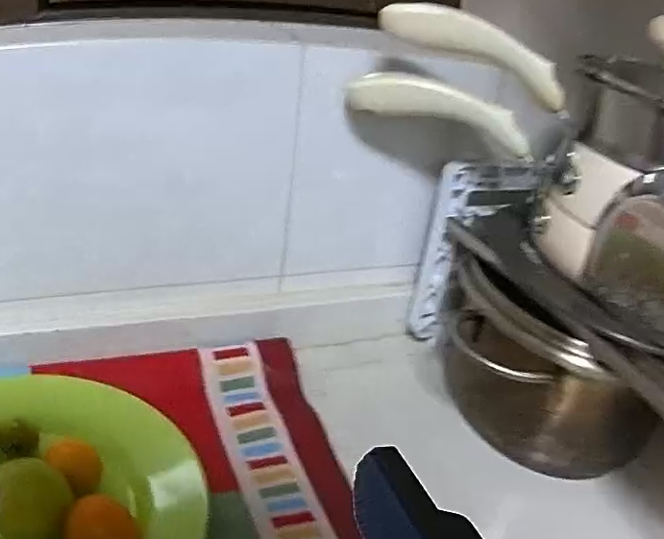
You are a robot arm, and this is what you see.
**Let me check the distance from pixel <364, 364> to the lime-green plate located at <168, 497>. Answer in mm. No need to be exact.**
220

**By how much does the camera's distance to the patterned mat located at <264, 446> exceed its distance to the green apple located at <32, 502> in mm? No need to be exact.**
129

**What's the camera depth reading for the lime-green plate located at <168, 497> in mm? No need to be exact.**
315

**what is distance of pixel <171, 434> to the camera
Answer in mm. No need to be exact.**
354

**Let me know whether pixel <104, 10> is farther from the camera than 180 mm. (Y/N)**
Y

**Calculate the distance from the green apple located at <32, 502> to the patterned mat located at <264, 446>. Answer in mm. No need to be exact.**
167

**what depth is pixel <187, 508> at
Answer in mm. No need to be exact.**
308

